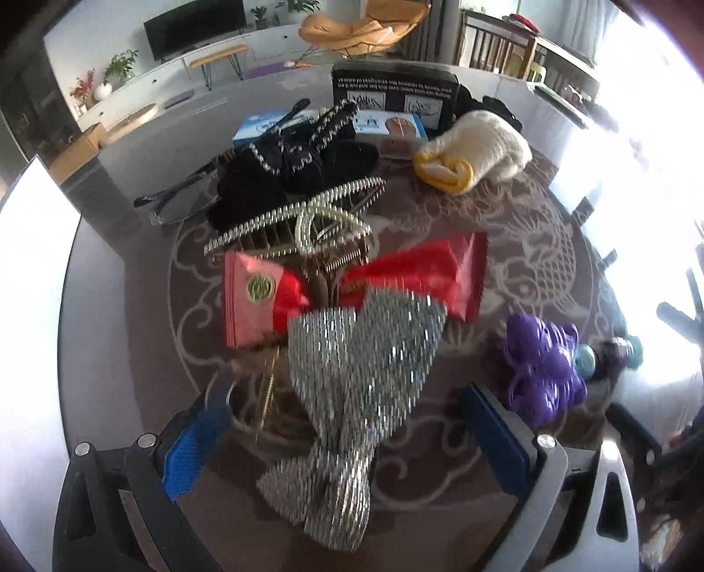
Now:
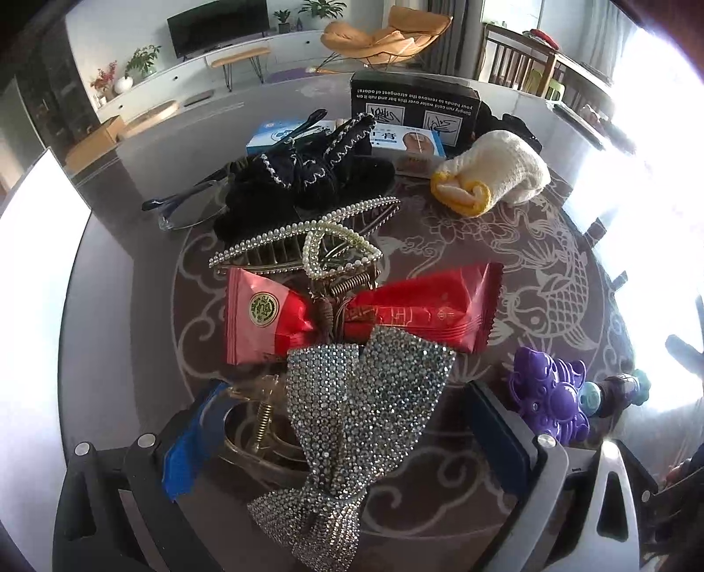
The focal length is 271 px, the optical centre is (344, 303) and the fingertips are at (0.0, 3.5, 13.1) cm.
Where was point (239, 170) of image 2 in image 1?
[227, 161]
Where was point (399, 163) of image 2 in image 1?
[382, 146]
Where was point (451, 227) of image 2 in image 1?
[436, 204]
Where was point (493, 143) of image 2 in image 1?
[472, 123]
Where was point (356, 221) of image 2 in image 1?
[343, 203]
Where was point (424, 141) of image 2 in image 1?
[406, 125]
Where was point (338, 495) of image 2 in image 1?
[346, 454]
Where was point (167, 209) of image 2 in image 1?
[157, 205]
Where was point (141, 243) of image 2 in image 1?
[133, 243]
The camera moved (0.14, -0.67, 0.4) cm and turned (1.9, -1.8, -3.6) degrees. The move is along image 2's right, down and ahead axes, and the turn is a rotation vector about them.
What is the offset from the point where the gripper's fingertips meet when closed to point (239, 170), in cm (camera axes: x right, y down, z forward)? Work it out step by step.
In image 1: (227, 161)
Lens distortion: too large to triangulate
Depth ≈ 14.3 cm
Right of the camera ≈ -6.5 cm
Down from the camera ≈ -8.2 cm
From the fingertips = (right, down, depth) - fingertips = (-6.5, -8.2, 14.3) - (0.0, 3.5, 13.1) = (-6.5, -11.7, 1.2) cm
Would closing now pinch that exact spot? no
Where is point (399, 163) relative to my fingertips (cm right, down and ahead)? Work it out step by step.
In image 1: (382, 146)
Lens distortion: too large to triangulate
Depth ≈ 16.3 cm
Right of the camera ≈ 3.7 cm
Down from the camera ≈ -9.5 cm
From the fingertips = (right, down, depth) - fingertips = (3.7, -9.5, 16.3) - (0.0, 3.5, 13.1) = (3.7, -13.0, 3.2) cm
Would closing now pinch that exact spot? no
